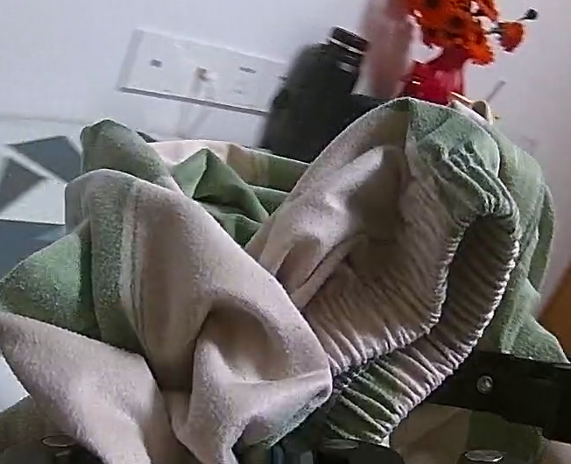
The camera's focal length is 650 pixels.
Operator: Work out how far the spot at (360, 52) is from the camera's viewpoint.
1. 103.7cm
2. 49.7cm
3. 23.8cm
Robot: 1
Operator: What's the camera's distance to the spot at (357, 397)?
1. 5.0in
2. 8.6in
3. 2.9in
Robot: 1
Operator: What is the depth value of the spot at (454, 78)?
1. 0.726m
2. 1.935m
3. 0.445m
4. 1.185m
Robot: 4
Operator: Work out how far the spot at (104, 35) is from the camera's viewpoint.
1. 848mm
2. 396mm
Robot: 1
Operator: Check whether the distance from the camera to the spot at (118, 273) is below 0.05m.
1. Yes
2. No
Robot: 2
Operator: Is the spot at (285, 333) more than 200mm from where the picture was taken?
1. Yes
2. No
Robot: 2
